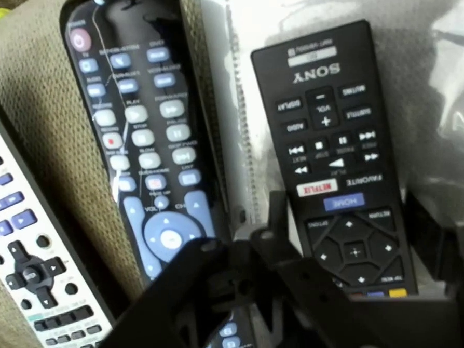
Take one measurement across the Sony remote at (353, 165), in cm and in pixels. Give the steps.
Real size ~ 4.5 cm
Opposite edges: (282, 181), (394, 156)
Apparent size = sqrt((394 - 282)**2 + (181 - 156)**2) = 115 px
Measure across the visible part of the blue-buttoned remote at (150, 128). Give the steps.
Real size ~ 4.6 cm
Opposite edges: (96, 140), (203, 117)
Apparent size = sqrt((203 - 96)**2 + (140 - 117)**2) = 109 px
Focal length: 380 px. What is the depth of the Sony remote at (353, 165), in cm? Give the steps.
Depth = focal length * real size / apparent size = 380 * 4.5 / 115 = 14.9 cm
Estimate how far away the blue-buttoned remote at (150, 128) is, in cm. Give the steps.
Depth = focal length * real size / apparent size = 380 * 4.6 / 109 = 16.0 cm
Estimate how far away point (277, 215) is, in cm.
14.1
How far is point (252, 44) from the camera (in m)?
0.158
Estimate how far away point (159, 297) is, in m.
0.094
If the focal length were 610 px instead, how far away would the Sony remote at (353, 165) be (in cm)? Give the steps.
Depth = focal length * real size / apparent size = 610 * 4.5 / 115 = 23.9 cm
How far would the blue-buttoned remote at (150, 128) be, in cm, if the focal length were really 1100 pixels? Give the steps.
Depth = focal length * real size / apparent size = 1100 * 4.6 / 109 = 46.4 cm
